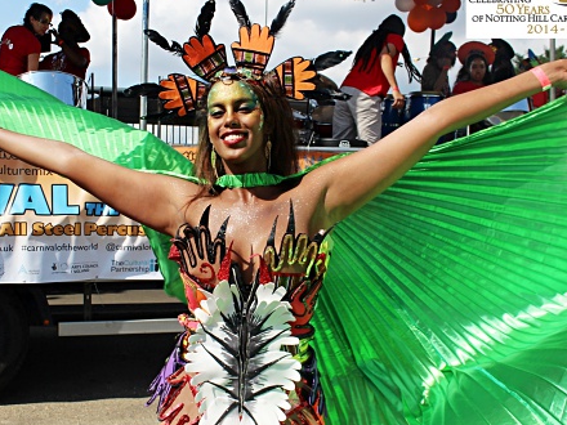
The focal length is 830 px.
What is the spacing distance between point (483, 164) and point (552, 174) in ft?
0.67

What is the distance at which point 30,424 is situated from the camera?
5386 millimetres

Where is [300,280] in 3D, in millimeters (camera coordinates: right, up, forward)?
(45, -176, 2148)

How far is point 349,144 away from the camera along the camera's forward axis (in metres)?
6.95

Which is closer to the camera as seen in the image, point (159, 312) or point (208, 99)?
point (208, 99)

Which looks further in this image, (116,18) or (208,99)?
(116,18)

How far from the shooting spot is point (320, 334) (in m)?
2.60

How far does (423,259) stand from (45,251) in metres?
3.70

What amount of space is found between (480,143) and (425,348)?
0.66 meters

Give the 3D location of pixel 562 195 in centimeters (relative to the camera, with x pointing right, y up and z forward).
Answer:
(84, 5, 257)

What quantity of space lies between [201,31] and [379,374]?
119 cm

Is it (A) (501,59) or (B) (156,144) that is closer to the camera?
(B) (156,144)

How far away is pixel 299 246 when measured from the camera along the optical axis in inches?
84.3

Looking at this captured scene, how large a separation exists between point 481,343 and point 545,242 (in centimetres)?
36

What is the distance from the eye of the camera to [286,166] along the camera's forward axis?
2.31 m

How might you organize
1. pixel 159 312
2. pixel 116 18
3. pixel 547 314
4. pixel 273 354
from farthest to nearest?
pixel 116 18 → pixel 159 312 → pixel 547 314 → pixel 273 354

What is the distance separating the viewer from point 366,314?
2.65 metres

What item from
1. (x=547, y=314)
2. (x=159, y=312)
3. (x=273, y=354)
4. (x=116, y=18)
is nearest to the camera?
(x=273, y=354)

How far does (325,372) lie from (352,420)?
0.55ft

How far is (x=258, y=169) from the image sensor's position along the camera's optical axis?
7.41 ft

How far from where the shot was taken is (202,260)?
2.15m

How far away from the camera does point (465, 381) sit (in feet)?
7.64

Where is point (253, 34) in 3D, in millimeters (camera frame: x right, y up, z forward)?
(-86, 499, 2324)
